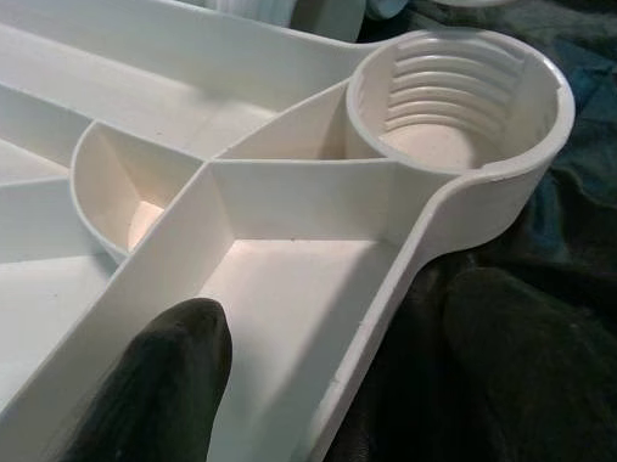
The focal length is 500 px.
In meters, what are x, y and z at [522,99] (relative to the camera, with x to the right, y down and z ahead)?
(0.056, -0.034, 0.130)

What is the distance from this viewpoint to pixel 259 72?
0.16 metres

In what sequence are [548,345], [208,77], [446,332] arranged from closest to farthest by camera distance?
[548,345]
[446,332]
[208,77]

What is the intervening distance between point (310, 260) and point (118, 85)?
4.18 inches

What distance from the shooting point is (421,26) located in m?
0.19

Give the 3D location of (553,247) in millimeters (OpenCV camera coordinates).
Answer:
(65, 5, 132)

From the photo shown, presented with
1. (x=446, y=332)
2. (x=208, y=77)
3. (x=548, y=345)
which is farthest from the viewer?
(x=208, y=77)

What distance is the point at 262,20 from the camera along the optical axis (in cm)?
15.8

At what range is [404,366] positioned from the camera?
0.11 m

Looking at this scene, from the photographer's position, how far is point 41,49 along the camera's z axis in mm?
200

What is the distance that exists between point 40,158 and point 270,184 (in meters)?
0.09

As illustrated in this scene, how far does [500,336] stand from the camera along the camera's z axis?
0.08 meters

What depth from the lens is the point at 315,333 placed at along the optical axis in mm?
118

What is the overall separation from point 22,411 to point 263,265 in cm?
6.5

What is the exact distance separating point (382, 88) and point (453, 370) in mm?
79

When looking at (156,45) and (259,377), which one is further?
(156,45)

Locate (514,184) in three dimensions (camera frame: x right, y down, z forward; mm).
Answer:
(45, -10, 108)

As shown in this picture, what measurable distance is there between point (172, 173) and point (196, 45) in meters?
0.06

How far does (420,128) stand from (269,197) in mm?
55

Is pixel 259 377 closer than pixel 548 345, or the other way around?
pixel 548 345

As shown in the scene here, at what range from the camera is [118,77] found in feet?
0.60

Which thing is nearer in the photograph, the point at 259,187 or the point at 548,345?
the point at 548,345

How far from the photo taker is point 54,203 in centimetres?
12.6
